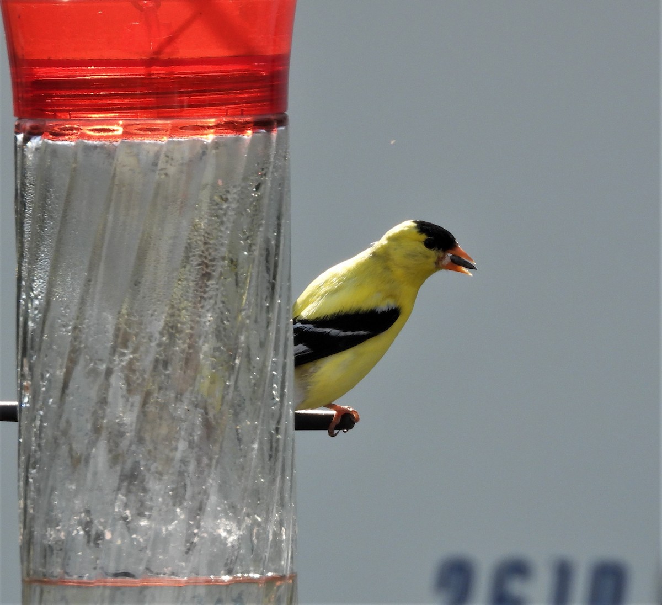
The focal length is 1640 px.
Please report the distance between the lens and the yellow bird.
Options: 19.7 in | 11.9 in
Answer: 19.7 in
